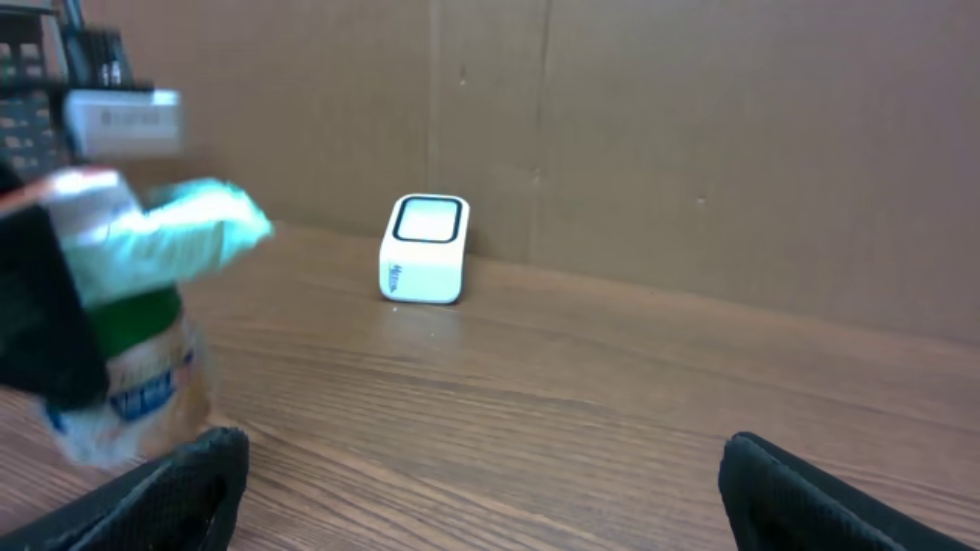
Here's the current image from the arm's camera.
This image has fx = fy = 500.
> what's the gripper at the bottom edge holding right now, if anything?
it isn't holding anything, there's just empty space between its two black fingers.
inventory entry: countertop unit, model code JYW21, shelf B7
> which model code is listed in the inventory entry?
JYW21
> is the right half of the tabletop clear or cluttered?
mostly clear
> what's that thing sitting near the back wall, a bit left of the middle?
a white boxy device with a dark-framed square on top
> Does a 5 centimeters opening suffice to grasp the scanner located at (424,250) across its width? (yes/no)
no
